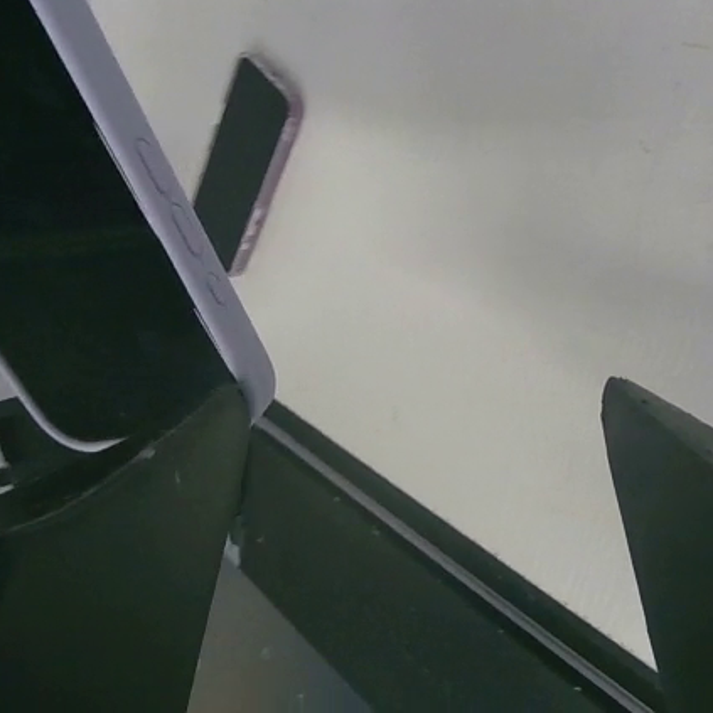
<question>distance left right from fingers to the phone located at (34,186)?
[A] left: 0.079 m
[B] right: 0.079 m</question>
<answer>[A]</answer>
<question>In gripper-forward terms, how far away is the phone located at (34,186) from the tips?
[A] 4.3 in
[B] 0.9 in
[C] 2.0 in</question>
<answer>[B]</answer>
